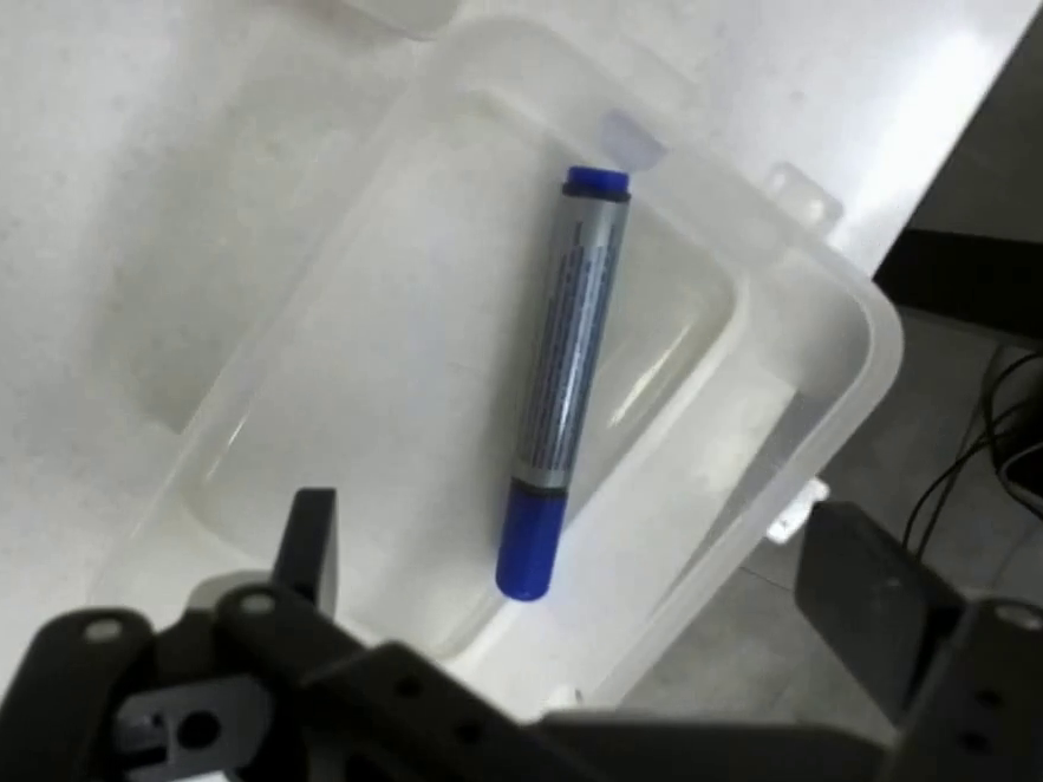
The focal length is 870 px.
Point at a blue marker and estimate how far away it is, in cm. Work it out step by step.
Pixel: (560, 379)
Endpoints: (515, 599), (601, 169)
Apparent size = sqrt((601 - 515)**2 + (599 - 169)**2) = 439 px
Actual size ~ 12.9 cm
Depth = focal length * actual size / apparent size = 870 * 12.9 / 439 = 25.6 cm
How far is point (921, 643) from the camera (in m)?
0.12
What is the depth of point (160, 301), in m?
0.26
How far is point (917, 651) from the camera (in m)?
0.13
